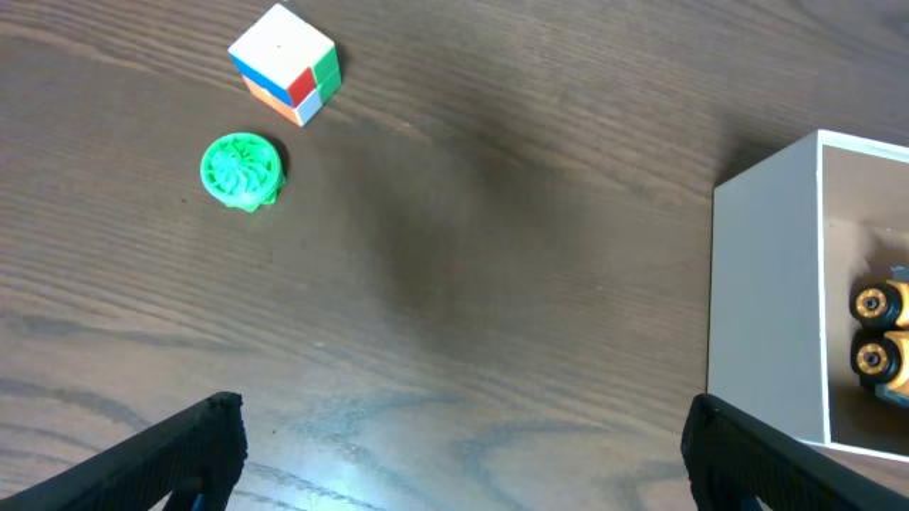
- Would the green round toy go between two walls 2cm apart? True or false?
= false
